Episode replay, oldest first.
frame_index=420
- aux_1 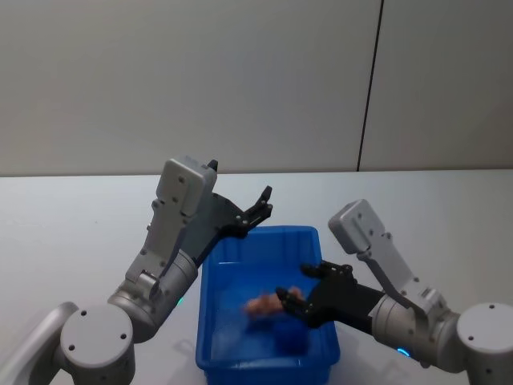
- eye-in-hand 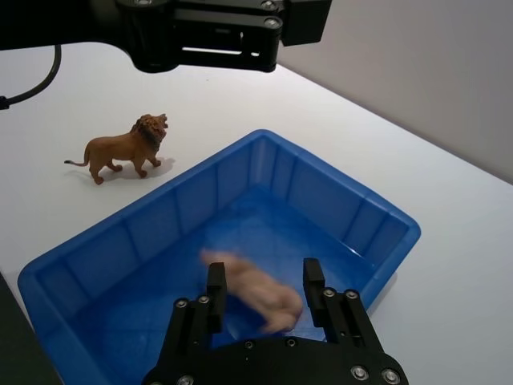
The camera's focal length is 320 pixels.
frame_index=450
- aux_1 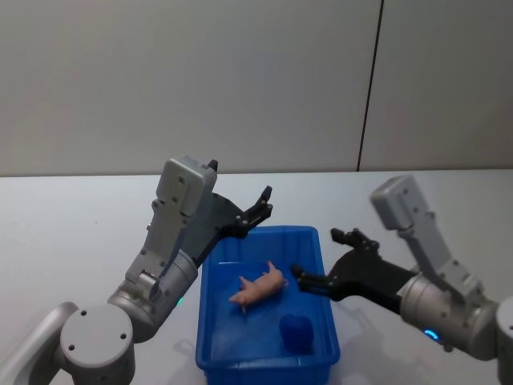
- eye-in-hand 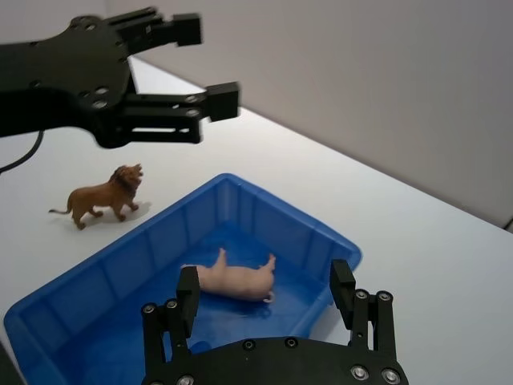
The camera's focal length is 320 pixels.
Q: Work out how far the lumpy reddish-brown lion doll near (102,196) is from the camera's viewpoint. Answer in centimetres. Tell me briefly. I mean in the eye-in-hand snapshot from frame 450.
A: Maybe 37.4 cm.
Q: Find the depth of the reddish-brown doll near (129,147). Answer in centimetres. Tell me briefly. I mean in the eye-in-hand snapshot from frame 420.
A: Depth: 33.6 cm.
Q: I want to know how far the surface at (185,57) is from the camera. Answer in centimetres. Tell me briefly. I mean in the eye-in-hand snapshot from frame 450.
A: Roughly 72.0 cm from the viewpoint.
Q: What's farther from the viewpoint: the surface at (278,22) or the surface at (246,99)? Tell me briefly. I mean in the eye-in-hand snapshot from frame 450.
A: The surface at (246,99) is deeper.
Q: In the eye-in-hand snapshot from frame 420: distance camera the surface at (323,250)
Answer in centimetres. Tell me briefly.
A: I'd estimate 31.7 cm.
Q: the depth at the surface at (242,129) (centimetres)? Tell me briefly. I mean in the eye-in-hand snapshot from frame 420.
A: 44.8 cm, roughly.
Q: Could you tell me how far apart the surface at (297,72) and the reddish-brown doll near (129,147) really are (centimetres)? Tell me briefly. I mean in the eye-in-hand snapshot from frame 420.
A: approx 36.8 cm
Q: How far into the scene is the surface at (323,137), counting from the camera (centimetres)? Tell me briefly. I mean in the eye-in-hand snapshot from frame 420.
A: Estimated at 45.0 cm.
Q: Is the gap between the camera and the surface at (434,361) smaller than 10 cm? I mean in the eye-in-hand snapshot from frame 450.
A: No
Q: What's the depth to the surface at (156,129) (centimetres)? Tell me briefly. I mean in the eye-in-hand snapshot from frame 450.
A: Depth: 15.8 cm.
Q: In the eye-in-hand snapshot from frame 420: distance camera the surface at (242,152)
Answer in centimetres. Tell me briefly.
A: Maybe 31.6 cm.
